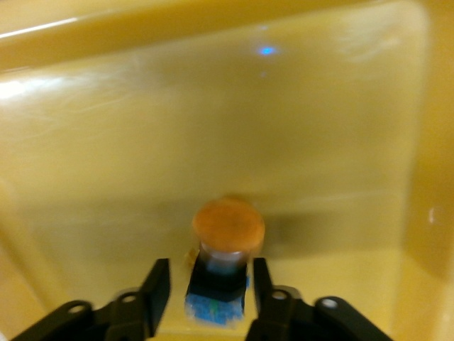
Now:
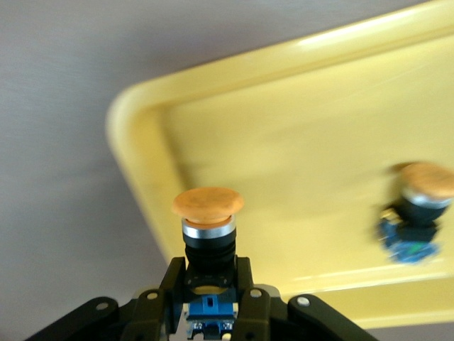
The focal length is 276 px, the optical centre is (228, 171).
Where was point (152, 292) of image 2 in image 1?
on the gripper
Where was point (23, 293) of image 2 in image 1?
out of view
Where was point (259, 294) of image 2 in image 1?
on the gripper
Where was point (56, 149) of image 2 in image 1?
out of view
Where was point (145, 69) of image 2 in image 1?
out of view
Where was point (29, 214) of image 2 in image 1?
out of view
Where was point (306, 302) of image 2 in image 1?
on the gripper
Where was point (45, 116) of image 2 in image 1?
out of view
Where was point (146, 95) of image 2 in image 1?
out of view
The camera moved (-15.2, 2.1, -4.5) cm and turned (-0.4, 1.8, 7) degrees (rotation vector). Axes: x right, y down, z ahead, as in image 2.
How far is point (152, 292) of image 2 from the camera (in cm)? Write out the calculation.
In image 1: it moves with the camera, so can't triangulate
Estimated depth ≈ 11.8 cm
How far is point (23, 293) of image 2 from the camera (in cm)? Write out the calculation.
In image 1: out of view, so can't triangulate
Estimated depth ≈ 31.7 cm
